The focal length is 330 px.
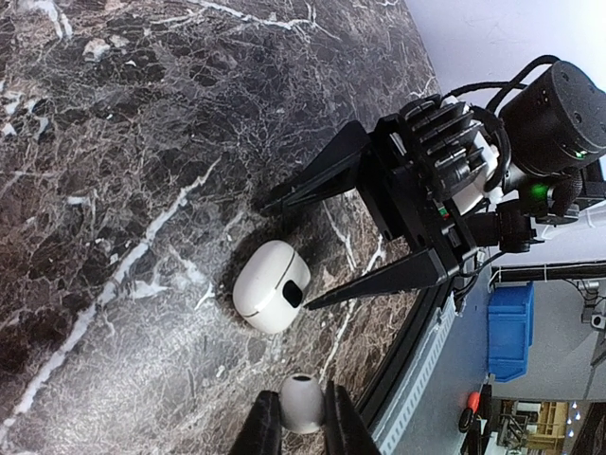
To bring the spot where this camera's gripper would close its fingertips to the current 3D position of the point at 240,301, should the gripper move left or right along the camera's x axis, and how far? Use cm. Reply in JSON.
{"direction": "left", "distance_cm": 3.3}

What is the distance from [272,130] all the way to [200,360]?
15.8cm

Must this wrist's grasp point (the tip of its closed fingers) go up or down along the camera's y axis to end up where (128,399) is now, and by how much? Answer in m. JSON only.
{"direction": "down", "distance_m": 0.032}

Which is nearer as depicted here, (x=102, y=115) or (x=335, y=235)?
(x=102, y=115)

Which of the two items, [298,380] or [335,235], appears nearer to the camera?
[298,380]

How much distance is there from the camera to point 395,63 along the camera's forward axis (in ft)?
1.336

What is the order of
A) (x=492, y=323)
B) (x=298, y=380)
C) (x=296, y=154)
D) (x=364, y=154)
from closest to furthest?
(x=298, y=380), (x=364, y=154), (x=296, y=154), (x=492, y=323)

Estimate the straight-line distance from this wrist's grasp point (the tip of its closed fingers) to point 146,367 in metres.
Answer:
0.095

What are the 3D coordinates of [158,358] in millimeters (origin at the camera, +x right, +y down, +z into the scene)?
(-71, 67, 149)

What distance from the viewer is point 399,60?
1.375 ft

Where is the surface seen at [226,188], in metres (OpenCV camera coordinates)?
(-0.041, -0.024, 0.191)

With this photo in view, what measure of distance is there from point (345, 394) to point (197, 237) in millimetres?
122

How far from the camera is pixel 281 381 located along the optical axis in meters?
0.208

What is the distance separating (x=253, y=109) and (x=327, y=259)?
12.6 centimetres

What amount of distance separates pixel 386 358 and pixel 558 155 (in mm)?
253

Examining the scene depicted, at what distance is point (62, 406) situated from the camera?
10.8 cm

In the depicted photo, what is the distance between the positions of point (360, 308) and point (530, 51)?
2.070ft

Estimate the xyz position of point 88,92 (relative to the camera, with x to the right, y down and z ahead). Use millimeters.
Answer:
(-104, -68, 131)

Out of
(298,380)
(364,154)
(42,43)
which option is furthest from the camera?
(364,154)

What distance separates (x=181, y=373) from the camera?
0.157 metres

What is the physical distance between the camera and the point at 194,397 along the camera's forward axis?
0.525 ft

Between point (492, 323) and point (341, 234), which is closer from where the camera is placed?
point (341, 234)

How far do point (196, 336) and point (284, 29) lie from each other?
0.245 meters

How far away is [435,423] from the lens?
0.416 meters

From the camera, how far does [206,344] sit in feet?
0.561

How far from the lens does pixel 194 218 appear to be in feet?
0.569

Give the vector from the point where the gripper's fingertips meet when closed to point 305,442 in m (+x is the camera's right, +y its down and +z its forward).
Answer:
(0.006, 0.114, 0.126)
